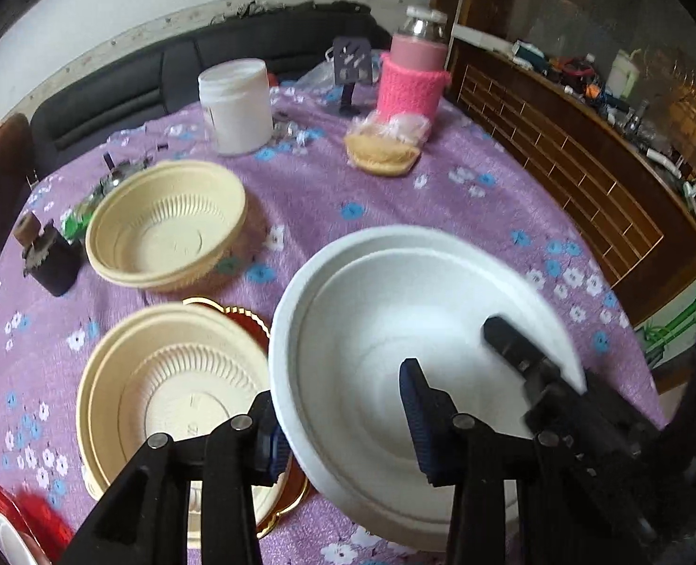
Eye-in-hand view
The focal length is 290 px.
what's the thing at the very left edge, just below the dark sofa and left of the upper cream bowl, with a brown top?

a small dark bottle or jar

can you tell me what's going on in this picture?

a black robot gripper is at a white bowl over a table with a floral cloth, with cream bowls, a jar and a bun around it.

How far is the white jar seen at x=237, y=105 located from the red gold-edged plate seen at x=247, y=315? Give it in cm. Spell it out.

Twenty-three centimetres

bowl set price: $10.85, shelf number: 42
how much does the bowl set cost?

$10.85

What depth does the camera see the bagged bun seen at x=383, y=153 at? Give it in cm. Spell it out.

Twenty-nine centimetres

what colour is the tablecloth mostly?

purple

